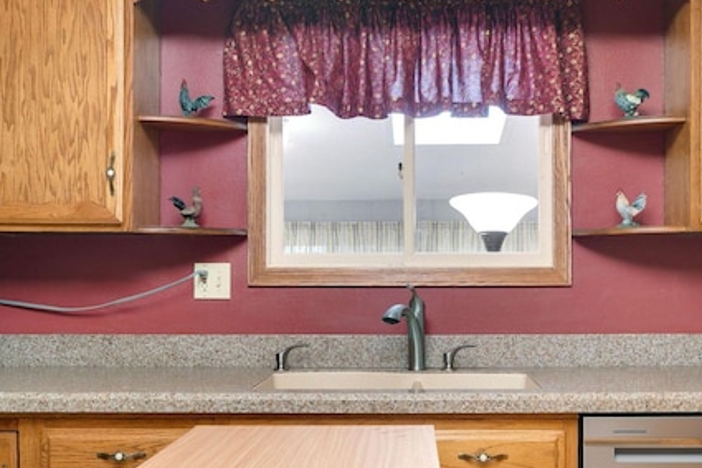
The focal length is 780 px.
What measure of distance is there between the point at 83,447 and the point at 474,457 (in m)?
1.02

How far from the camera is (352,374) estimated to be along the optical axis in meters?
2.56

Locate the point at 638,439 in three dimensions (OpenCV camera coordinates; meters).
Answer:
(0.73, 0.52, 1.95)

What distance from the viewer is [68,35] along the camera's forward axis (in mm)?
2410

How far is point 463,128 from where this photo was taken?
2.70m

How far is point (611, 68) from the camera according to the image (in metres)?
2.58

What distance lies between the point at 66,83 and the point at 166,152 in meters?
0.41

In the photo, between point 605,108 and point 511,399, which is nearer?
point 511,399

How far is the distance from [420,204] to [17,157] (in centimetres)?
127

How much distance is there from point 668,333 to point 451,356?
28.9 inches

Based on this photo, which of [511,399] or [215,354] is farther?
[215,354]

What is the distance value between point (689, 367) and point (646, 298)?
0.26 m

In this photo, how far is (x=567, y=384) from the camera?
213 cm

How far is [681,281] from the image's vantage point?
255cm

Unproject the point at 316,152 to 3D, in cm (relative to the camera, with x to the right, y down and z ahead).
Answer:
(-12, -28, 273)

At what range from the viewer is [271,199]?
2706mm

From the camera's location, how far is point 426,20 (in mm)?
2583

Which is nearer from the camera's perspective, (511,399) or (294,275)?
(511,399)

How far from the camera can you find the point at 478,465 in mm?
1996

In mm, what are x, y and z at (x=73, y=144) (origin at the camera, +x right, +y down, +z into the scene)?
(-826, -267, 2402)

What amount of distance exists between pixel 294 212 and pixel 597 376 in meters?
1.14
